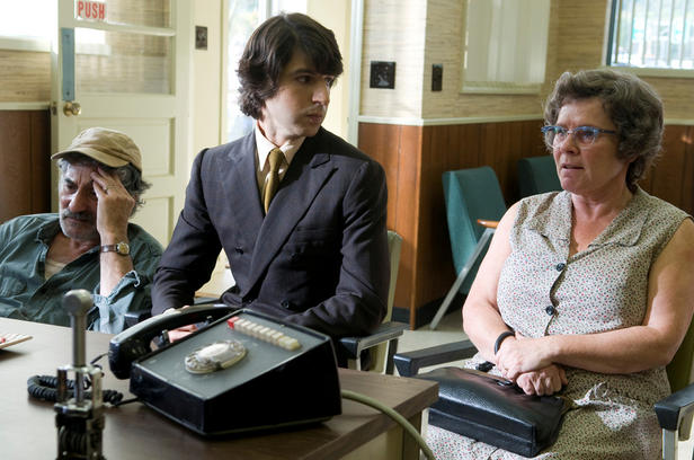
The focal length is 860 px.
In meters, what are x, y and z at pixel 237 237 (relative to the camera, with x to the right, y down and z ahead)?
(-0.27, 0.02, 2.12)

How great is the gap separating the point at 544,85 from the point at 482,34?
47.0 inches

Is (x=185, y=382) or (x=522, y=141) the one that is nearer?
(x=185, y=382)

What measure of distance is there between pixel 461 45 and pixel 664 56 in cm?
186

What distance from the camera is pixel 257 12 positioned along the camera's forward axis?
6289mm

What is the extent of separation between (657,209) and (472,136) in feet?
10.1

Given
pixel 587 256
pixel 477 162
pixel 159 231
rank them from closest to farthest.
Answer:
pixel 587 256
pixel 159 231
pixel 477 162

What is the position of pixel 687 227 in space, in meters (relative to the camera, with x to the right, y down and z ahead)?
(0.78, -0.01, 1.97)

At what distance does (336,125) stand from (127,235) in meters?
4.42

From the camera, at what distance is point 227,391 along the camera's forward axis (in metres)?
1.01

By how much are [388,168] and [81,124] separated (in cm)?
162

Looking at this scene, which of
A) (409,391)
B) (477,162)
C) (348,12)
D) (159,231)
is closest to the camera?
(409,391)

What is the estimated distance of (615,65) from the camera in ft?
19.8

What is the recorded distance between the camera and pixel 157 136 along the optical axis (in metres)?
4.33

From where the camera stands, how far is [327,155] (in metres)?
2.10

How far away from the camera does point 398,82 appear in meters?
4.51

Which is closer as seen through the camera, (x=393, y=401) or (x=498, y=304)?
(x=393, y=401)

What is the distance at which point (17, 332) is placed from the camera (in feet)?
4.99

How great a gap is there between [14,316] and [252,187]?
0.78 metres

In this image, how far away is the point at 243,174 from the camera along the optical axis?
2.12 metres

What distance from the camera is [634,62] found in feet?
19.7

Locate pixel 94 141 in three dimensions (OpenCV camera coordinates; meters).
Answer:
(-0.70, -0.24, 2.39)

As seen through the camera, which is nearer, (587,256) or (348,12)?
(587,256)
